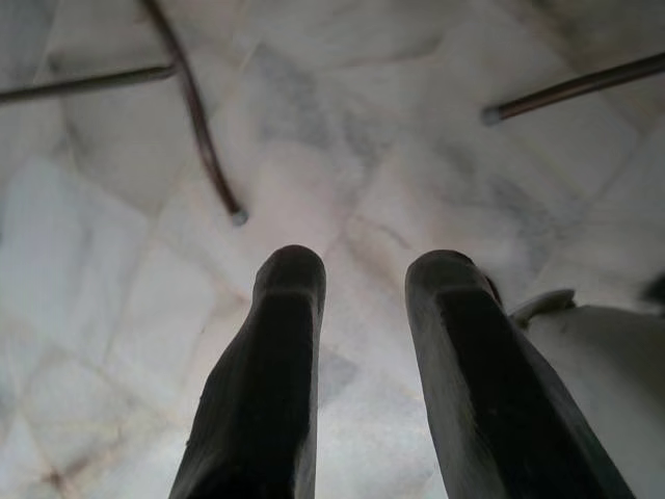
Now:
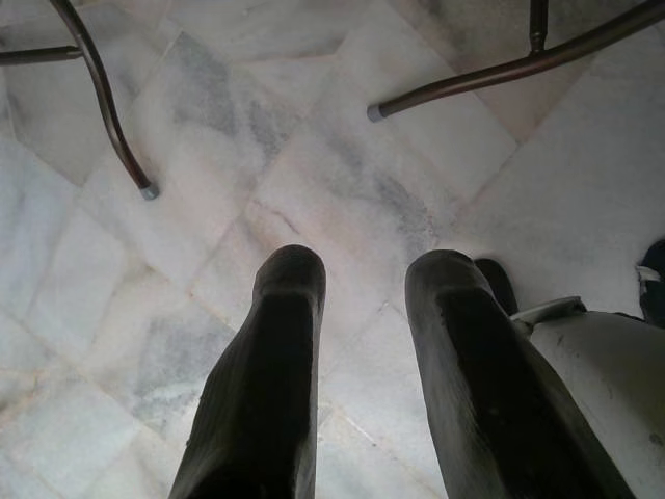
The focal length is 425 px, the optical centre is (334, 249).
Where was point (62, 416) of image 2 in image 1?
[153, 468]
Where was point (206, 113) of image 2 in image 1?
[294, 128]
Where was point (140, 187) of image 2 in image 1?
[231, 211]
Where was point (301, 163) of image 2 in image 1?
[406, 173]
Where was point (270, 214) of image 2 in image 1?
[375, 230]
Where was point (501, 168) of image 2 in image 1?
[626, 162]
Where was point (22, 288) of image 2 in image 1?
[96, 333]
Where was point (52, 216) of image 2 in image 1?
[125, 252]
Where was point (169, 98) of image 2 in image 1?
[251, 114]
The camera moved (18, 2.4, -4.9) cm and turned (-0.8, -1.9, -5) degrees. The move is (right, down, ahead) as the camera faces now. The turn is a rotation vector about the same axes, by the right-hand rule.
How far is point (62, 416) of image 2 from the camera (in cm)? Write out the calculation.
Match in image 1: (153, 468)
Lens distortion: small
Without the rotation = (153, 468) rotated by (0.8, 1.9, 5) degrees = (153, 442)
Shift in x = 153 - 62 = 91 px
Pixels from centre = 153 - 334 = -181 px
Depth = (focal length * move right - pixels from centre * move ahead) / shift = (425 * 18 - (-181) * (-4.9)) / 91 = (7650 - 886.9) / 91 = 6763.1 / 91 = 74.3 cm
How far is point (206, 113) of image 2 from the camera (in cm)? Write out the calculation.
Match in image 1: (294, 128)
Lens distortion: small
Without the rotation = (294, 128) rotated by (0.8, 1.9, 5) degrees = (319, 119)
Shift in x = 319 - 206 = 113 px
Pixels from centre = 319 - 334 = -15 px
Depth = (focal length * move right - pixels from centre * move ahead) / shift = (425 * 18 - (-15) * (-4.9)) / 113 = (7650 - 73.5) / 113 = 7576.5 / 113 = 67.0 cm
